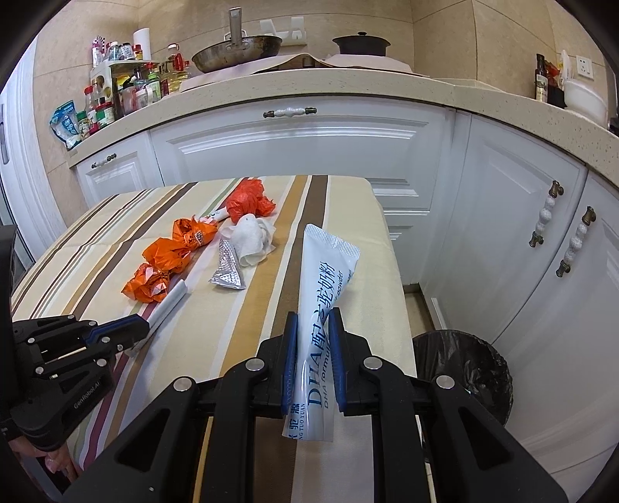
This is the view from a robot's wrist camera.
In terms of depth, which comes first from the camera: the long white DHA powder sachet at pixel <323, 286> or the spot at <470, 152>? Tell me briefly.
Closer: the long white DHA powder sachet at pixel <323, 286>
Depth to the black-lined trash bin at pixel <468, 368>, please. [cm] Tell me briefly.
The depth is 37.6 centimeters.
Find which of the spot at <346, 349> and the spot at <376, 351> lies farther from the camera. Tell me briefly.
That would be the spot at <376, 351>.
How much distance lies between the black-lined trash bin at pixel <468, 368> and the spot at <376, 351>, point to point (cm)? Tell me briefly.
Somewhere around 38.5 centimeters.
